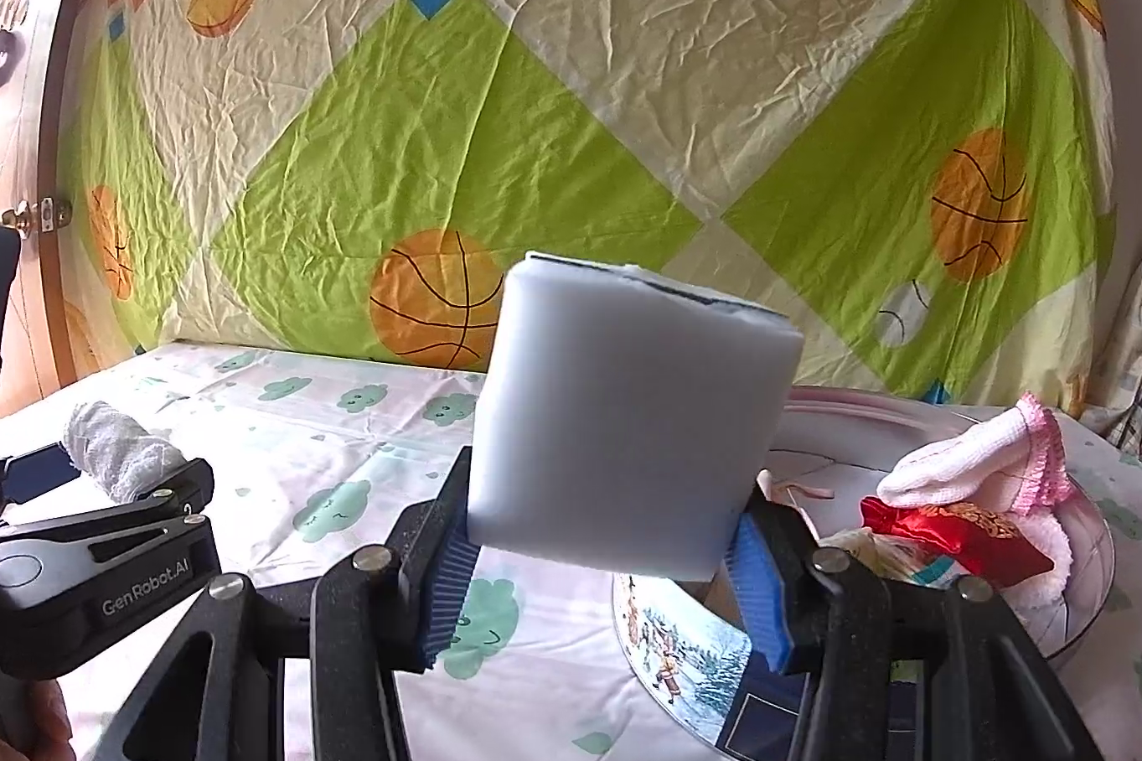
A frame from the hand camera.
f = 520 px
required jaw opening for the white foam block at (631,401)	2.0 inches
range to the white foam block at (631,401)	3.4 inches
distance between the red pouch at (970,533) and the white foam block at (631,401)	7.3 inches
